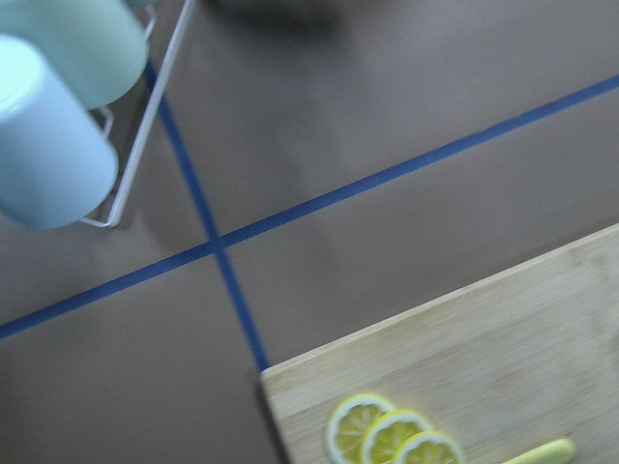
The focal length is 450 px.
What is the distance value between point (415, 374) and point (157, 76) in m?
0.323

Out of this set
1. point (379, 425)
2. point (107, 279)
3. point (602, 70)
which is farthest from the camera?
point (602, 70)

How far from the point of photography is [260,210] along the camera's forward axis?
37.5 cm

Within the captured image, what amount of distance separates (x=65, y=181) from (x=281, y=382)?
0.211m

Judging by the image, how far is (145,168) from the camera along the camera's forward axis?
37.3 centimetres

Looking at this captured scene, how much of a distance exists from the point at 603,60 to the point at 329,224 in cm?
28.0

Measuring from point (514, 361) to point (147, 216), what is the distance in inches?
12.61

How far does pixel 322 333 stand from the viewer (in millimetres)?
370

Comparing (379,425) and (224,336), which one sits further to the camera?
(224,336)

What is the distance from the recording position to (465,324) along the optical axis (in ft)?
1.190

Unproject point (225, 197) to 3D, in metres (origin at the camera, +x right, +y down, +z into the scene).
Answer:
(-0.070, -0.031, 0.375)

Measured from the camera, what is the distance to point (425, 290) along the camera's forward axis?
376 millimetres

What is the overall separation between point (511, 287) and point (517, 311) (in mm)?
20

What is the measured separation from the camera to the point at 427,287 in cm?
37.6

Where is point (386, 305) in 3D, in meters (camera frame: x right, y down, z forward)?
(0.063, 0.059, 0.374)

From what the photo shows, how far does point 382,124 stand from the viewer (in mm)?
382

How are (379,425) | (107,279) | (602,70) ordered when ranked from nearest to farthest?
(379,425) < (107,279) < (602,70)

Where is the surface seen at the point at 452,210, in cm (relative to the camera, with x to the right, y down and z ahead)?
(12.0, -2.1, 38.0)

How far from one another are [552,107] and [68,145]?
375 mm

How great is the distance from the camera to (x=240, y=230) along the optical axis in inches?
14.72

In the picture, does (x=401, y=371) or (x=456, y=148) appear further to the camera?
(x=456, y=148)

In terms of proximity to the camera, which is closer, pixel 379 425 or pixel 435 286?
pixel 379 425

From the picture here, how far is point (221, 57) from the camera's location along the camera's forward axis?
1.248 ft
